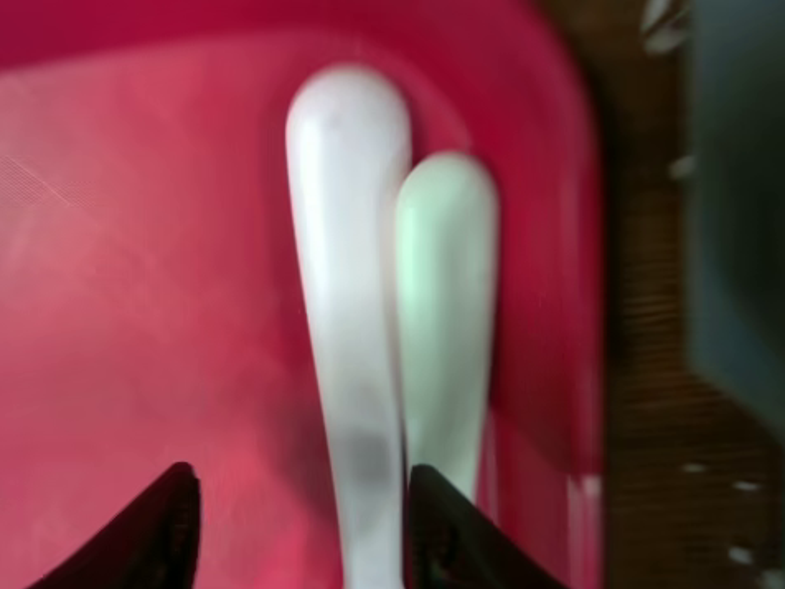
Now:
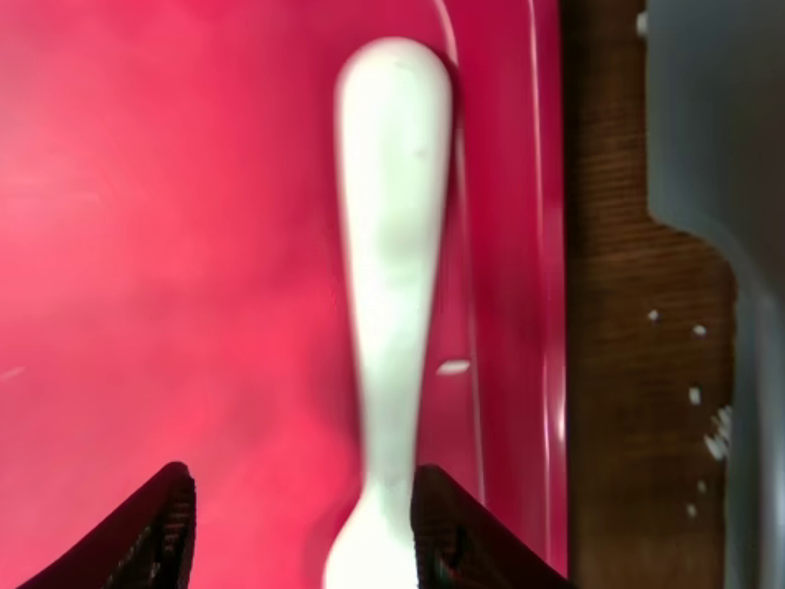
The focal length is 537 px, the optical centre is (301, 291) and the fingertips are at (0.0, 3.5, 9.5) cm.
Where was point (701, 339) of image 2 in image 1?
[744, 494]
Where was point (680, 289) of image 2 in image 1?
[721, 441]
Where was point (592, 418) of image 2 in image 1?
[625, 567]
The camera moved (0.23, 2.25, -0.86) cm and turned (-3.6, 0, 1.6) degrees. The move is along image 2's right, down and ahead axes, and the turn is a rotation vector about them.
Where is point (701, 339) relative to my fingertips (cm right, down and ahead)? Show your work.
Same point in image 1: (744, 494)
Lens distortion: small
Without the rotation = (744, 494) rotated by (3.6, 0, -1.6) degrees = (740, 444)
Disparity in y = 444 - 339 = 105 px
Pixels from centre = 444 - 291 = 153 px
Depth = (focal length * move down - pixels from centre * move ahead) / disparity = (537 * 2.25 - 153 * (-0.86)) / 105 = (1208.25 - (-131.58)) / 105 = 1339.83 / 105 = 12.8 cm
Right of the camera: about 9.7 cm
Down from the camera: about 1.1 cm
From the fingertips = (right, down, depth) - fingertips = (9.7, 1.1, 12.8) - (0.0, 3.5, 9.5) = (9.7, -2.4, 3.3) cm
Is that point where the fingertips would close? no
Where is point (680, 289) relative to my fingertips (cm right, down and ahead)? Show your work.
Same point in image 1: (721, 441)
Lens distortion: small
Without the rotation = (721, 441) rotated by (3.6, 0, -1.6) degrees = (718, 394)
Disparity in y = 394 - 289 = 105 px
Pixels from centre = 394 - 291 = 103 px
Depth = (focal length * move down - pixels from centre * move ahead) / disparity = (537 * 2.25 - 103 * (-0.86)) / 105 = (1208.25 - (-88.58)) / 105 = 1296.83 / 105 = 12.4 cm
Right of the camera: about 8.9 cm
Down from the camera: about -0.1 cm
From the fingertips = (right, down, depth) - fingertips = (8.9, -0.1, 12.4) - (0.0, 3.5, 9.5) = (8.9, -3.6, 2.9) cm
Is that point where the fingertips would close? no
